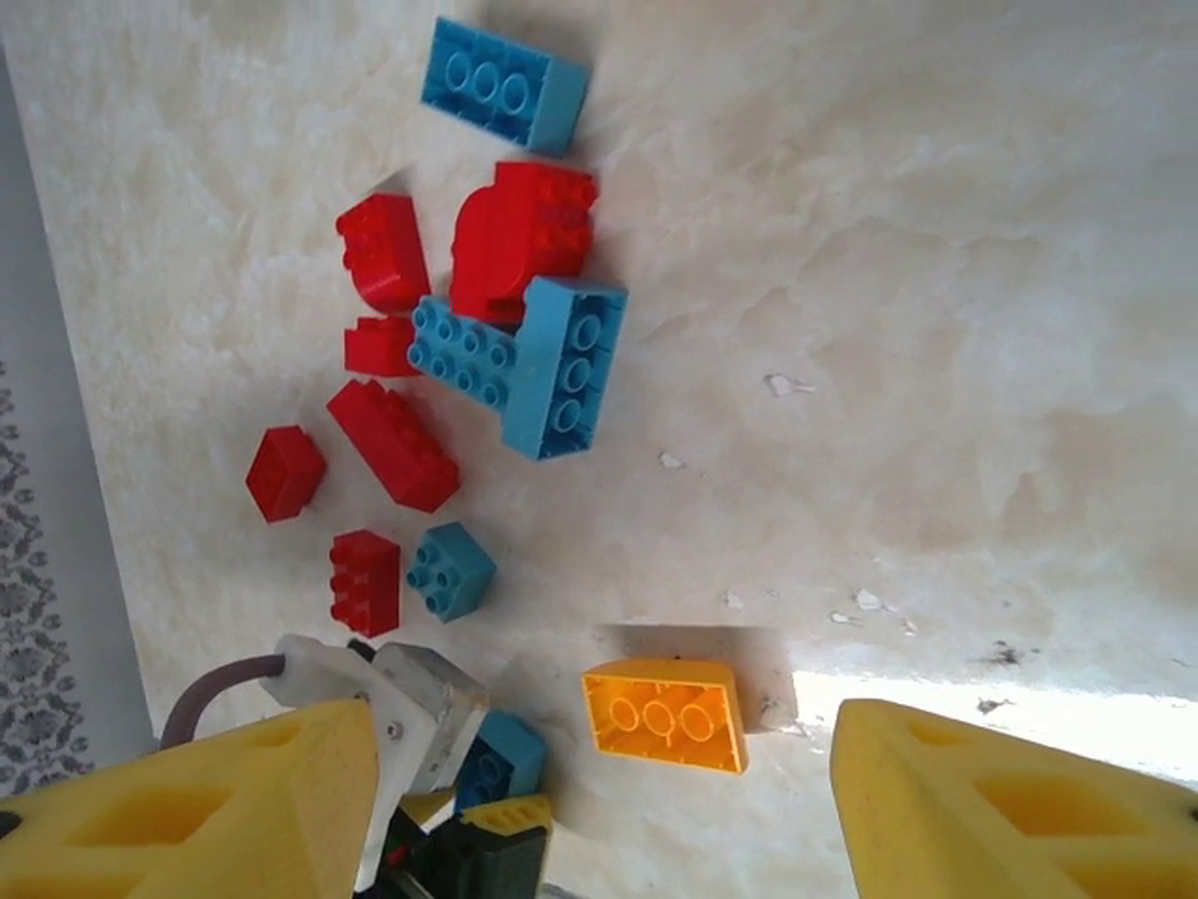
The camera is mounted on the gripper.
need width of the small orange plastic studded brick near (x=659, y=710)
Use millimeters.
36
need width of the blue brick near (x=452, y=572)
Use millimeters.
34
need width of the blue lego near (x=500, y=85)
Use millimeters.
31
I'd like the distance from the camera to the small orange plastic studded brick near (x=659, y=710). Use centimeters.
26.3
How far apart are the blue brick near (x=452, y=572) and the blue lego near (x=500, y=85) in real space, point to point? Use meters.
0.197
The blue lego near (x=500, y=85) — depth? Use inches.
10.4
